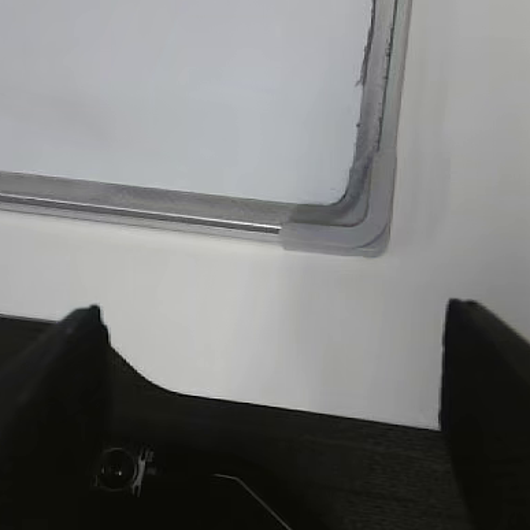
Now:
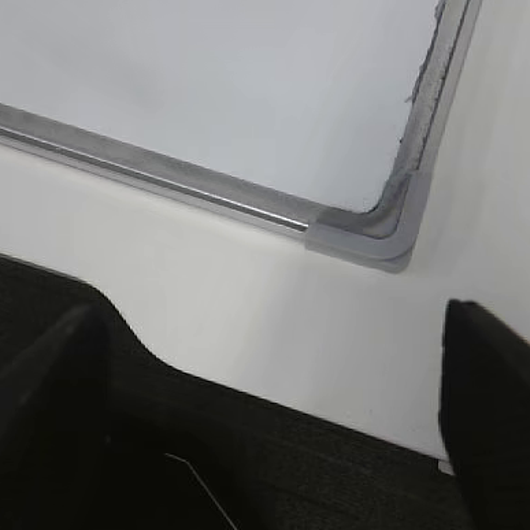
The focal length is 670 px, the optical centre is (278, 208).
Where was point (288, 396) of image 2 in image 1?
[292, 400]
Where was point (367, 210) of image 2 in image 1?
[337, 200]
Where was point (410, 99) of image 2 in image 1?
[359, 82]
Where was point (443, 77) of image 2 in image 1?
[388, 53]
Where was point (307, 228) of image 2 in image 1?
[280, 229]
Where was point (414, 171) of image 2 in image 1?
[375, 153]
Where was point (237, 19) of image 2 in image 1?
[177, 38]
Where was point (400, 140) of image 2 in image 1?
[357, 125]
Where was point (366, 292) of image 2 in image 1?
[351, 282]
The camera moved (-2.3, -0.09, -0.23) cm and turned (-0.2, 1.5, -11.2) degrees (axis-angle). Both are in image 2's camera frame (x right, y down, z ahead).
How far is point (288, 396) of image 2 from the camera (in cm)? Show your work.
Match in image 1: (292, 400)
Lens distortion: small
With the camera's turn undone = (292, 400) rotated by (0.2, -1.5, 11.2) degrees = (237, 395)
Shift in x = 237 - 288 = -51 px
Pixels from centre = 237 - 278 = -41 px
Depth = (focal length * move right - pixels from centre * move ahead) / shift = (670 * (-2.3) - (-41) * (-0.23)) / (-51) = (-1541 - 9.43) / (-51) = -1550.43 / (-51) = 30.4 cm
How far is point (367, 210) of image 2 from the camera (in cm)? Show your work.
Match in image 1: (337, 200)
Lens distortion: small
With the camera's turn undone = (337, 200) rotated by (0.2, -1.5, 11.2) degrees = (320, 208)
Shift in x = 320 - 367 = -47 px
Pixels from centre = 320 - 278 = 42 px
Depth = (focal length * move right - pixels from centre * move ahead) / shift = (670 * (-2.3) - 42 * (-0.23)) / (-47) = (-1541 - (-9.66)) / (-47) = -1531.34 / (-47) = 32.6 cm
